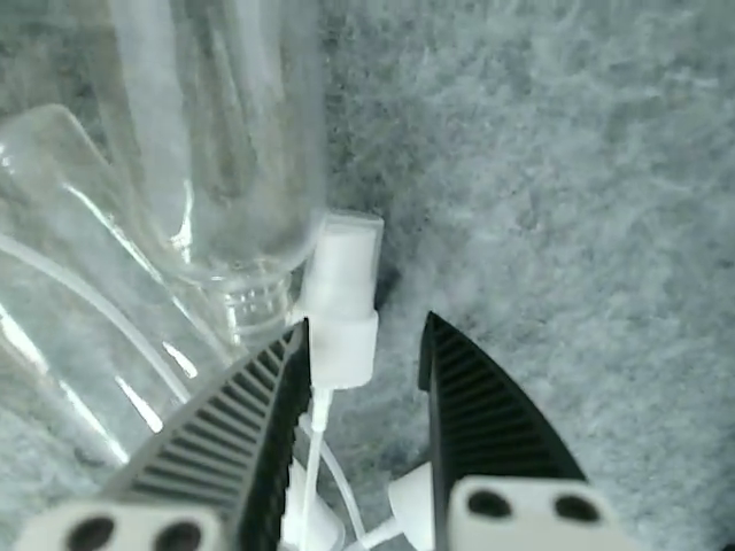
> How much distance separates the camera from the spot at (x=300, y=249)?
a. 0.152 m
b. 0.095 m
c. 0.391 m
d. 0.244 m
a
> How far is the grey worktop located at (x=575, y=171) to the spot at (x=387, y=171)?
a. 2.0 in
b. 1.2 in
a
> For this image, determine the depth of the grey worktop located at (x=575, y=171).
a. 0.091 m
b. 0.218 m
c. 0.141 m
c
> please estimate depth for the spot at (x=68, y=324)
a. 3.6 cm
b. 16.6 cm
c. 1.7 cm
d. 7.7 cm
b
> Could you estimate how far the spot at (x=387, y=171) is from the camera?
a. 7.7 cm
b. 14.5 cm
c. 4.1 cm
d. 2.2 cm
b
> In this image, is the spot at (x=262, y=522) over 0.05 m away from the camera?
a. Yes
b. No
a
